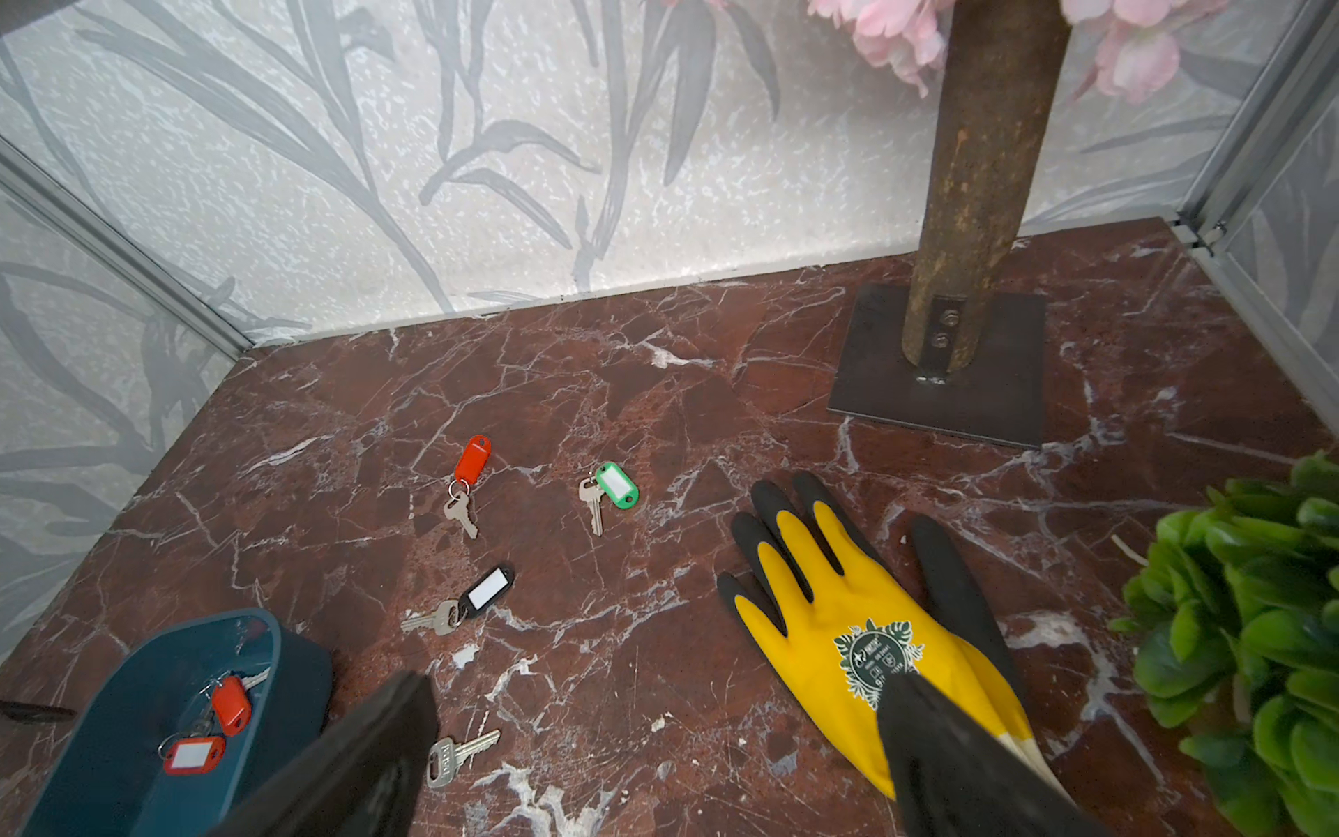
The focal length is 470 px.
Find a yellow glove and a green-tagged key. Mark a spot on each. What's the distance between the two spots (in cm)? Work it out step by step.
Yellow glove: pixel (848, 632), depth ≈ 27.2 cm
Green-tagged key: pixel (611, 478), depth ≈ 40.5 cm
Gap across the image ≈ 16.4 cm
Depth gap = 40.5 − 27.2 = 13.3 cm
Straight-line distance = √(gap across the image² + depth gap²) = √(16.4² + 13.3²) = 21.1 cm
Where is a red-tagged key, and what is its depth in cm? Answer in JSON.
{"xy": [471, 463], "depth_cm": 44.8}
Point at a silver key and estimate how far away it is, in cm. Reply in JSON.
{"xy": [448, 754], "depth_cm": 31.8}
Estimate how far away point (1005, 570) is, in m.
0.293
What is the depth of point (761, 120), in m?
0.429
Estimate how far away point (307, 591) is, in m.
0.429
